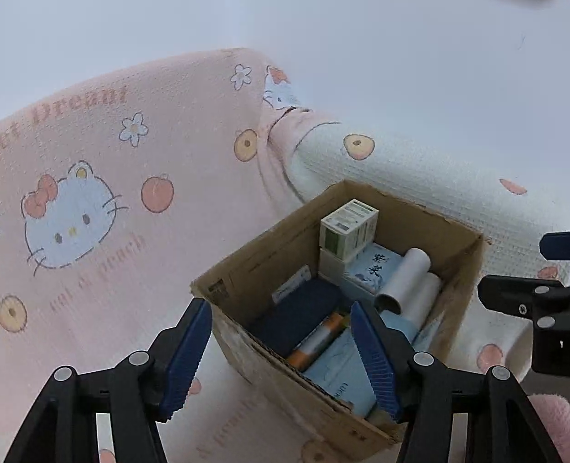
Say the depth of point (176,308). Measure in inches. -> 17.9
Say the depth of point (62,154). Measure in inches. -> 11.3
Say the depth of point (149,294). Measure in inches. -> 16.5
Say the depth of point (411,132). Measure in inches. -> 17.9
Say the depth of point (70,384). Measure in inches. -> 2.2
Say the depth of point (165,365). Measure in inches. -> 2.8
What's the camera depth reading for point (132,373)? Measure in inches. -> 2.6
